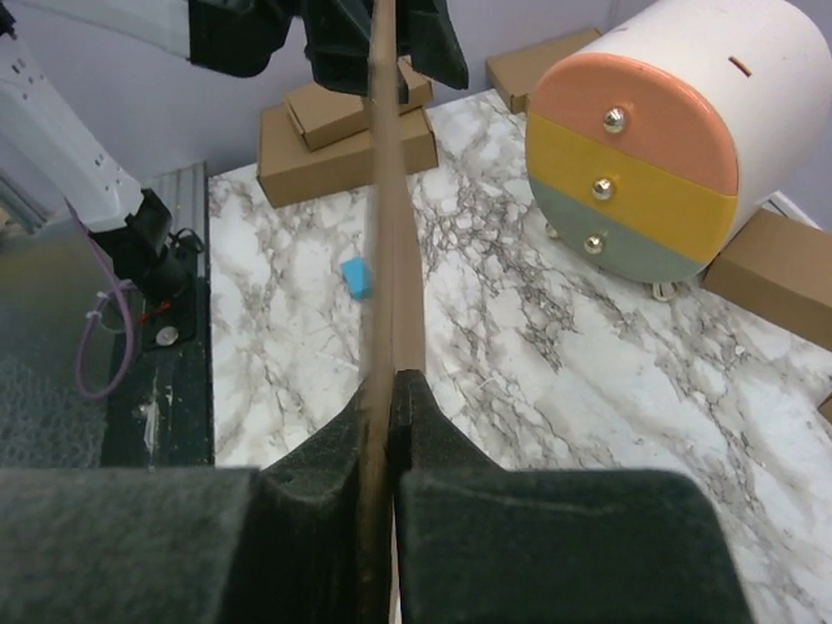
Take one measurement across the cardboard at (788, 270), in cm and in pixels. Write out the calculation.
Real size: about 10.5 cm
Edge pixels: (765, 317), (810, 227)
Size in pixels = sqrt((810 - 765)^2 + (317 - 227)^2) = 101 px
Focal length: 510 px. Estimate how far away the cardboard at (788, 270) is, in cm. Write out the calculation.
Depth = focal length * real size / size in pixels = 510 * 10.5 / 101 = 53.0 cm
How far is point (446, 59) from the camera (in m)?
0.322
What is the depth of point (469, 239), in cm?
67.6
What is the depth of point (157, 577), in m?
0.030
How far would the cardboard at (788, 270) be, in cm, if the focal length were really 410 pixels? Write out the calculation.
Depth = focal length * real size / size in pixels = 410 * 10.5 / 101 = 42.6 cm
